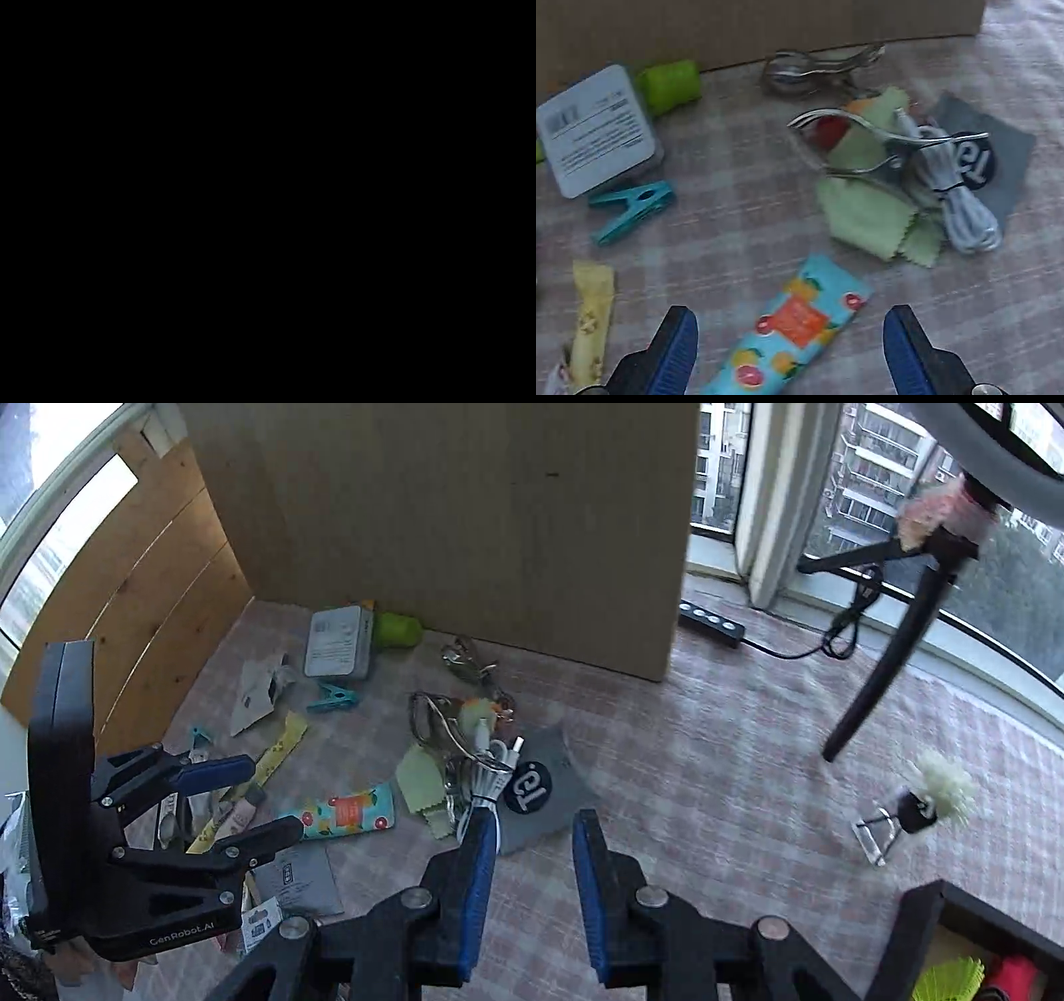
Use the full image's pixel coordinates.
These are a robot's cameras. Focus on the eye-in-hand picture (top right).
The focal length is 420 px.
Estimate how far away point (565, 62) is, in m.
0.241
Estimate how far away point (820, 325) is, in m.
0.199
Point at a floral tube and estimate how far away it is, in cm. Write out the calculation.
Pixel: (781, 343)
Edge pixels: (753, 329), (801, 369)
Span in pixels = √((801 - 753)² + (369 - 329)²) = 62 px
True span ≈ 3.0 cm
Depth = focal length × true span / span in pixels = 420 × 3.0 / 62 = 20.3 cm
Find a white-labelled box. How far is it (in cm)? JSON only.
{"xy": [597, 132], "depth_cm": 22.0}
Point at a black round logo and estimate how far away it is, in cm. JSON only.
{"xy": [985, 159], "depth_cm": 23.5}
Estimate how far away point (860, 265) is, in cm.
21.9
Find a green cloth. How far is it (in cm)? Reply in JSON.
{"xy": [869, 193], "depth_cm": 22.1}
